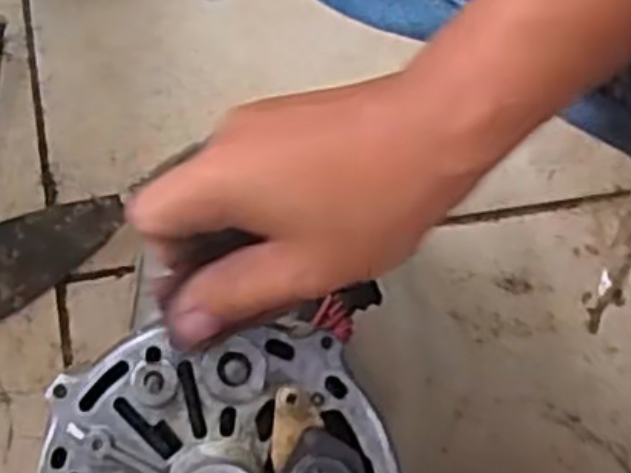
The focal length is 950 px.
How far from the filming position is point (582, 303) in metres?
0.64

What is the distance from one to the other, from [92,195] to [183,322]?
0.893 ft

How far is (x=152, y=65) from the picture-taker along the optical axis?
620mm

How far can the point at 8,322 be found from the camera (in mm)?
585

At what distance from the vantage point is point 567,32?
0.29 m

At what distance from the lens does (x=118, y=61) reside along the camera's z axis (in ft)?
2.03

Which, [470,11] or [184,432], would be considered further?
[184,432]

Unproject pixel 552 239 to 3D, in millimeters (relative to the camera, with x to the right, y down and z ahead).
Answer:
(150, 1, 636)

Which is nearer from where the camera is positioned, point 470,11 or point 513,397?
point 470,11

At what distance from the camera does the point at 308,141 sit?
316mm

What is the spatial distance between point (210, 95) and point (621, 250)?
0.927 ft

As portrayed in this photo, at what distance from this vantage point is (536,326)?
628 mm

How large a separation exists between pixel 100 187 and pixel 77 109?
0.185 feet

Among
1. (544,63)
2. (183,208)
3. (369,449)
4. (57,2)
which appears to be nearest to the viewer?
(544,63)

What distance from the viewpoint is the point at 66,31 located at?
0.62 meters

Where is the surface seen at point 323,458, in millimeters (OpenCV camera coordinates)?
(2, 79, 350)

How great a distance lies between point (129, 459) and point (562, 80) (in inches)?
7.96

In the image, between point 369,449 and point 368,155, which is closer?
point 368,155

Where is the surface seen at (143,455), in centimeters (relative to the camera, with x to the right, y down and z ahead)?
(-6.4, 8.1, 35.6)

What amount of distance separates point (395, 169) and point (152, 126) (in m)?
0.34

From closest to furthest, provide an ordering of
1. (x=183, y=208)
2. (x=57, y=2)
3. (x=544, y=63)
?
(x=544, y=63) < (x=183, y=208) < (x=57, y=2)

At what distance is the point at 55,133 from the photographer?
0.60 m

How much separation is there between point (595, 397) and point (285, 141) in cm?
38.4
